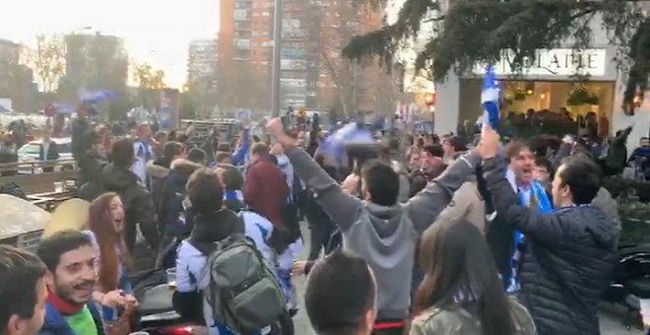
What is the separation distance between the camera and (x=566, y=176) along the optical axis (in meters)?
4.33

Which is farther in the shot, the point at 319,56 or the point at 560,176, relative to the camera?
the point at 319,56

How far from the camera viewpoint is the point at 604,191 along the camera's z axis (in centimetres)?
598

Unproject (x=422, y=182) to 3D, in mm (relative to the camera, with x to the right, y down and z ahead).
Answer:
(917, 144, 7855)

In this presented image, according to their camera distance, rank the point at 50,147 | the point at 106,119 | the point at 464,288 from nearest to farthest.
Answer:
the point at 464,288
the point at 50,147
the point at 106,119

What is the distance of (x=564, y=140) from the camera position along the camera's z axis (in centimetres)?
1306

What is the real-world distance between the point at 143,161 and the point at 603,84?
1684 centimetres

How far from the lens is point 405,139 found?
56.4 ft

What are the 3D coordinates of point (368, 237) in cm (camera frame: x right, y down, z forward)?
(23, 37, 438)

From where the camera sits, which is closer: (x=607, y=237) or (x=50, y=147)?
(x=607, y=237)

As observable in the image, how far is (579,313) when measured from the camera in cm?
417

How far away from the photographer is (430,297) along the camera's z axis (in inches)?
115

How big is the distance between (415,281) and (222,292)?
182 centimetres

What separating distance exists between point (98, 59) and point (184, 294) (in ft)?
157

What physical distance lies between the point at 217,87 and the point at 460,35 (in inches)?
1925

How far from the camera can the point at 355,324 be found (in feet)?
8.79

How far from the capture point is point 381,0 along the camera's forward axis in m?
14.6

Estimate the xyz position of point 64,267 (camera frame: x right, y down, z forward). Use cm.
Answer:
(-105, 40, 335)

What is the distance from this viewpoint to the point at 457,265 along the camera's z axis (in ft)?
9.46

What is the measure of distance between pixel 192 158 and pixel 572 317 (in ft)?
22.2

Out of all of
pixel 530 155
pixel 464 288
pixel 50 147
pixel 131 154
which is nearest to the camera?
pixel 464 288

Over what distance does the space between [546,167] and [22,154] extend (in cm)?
1938

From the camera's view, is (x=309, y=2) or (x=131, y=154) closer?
(x=131, y=154)
